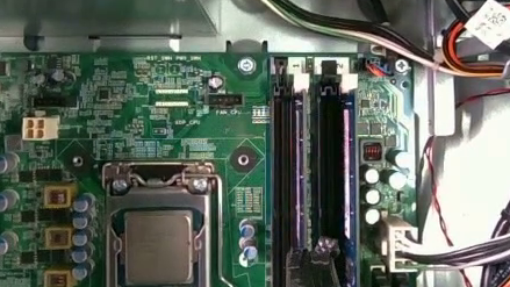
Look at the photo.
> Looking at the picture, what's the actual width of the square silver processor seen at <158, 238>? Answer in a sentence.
I'd say 3.1 cm.
